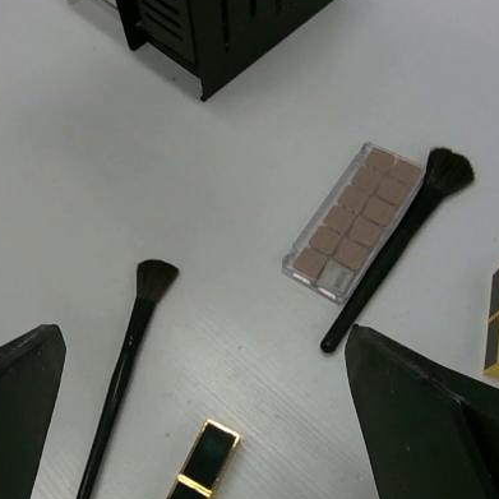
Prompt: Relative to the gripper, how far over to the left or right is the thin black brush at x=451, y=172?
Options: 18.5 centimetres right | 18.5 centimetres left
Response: 18.5 centimetres right

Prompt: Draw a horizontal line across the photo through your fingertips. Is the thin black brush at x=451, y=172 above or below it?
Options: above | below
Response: above

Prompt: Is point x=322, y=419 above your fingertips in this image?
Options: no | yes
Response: no

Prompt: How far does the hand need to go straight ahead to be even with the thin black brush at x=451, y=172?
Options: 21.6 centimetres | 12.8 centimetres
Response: 21.6 centimetres

